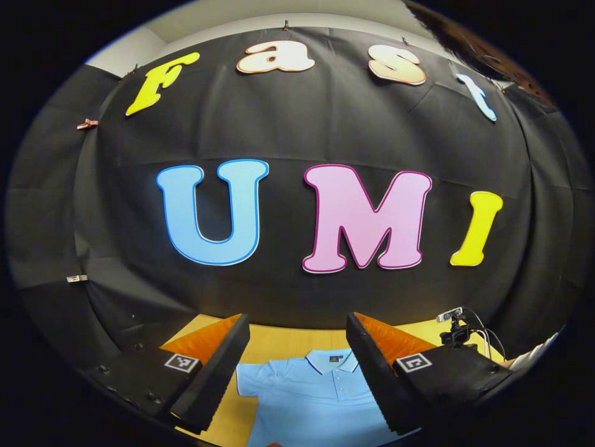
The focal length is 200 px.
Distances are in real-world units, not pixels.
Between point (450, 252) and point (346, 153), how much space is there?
469 mm

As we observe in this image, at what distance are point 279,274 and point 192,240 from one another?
10.43 inches

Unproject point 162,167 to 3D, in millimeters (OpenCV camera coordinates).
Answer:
(-382, -181, 448)

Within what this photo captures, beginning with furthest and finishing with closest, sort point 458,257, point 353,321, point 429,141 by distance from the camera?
point 458,257 → point 429,141 → point 353,321

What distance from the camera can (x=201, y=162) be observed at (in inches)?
17.74

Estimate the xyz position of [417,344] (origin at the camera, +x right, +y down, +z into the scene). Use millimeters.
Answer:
(66, 77, 76)

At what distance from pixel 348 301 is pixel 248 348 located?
0.373 m

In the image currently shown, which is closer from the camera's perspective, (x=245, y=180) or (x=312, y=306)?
(x=245, y=180)

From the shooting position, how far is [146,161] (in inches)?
17.45

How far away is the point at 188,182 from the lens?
0.456m

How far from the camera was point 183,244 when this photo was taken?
510mm

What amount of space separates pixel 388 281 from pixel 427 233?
19.6 centimetres

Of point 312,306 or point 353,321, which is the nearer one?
point 353,321

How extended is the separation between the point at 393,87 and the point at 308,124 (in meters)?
0.308

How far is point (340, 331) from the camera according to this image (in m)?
0.623

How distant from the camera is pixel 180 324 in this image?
25.11 inches

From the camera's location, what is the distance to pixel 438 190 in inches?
17.70

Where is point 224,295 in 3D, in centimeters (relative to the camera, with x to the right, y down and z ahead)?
(-24.0, 26.2, 58.3)

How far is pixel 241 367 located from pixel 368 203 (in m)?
0.633

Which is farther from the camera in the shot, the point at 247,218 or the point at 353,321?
the point at 247,218

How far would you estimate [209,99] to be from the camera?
0.421 meters

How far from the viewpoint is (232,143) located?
44.6 cm

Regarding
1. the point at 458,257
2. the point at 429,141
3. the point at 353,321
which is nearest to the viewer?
the point at 353,321
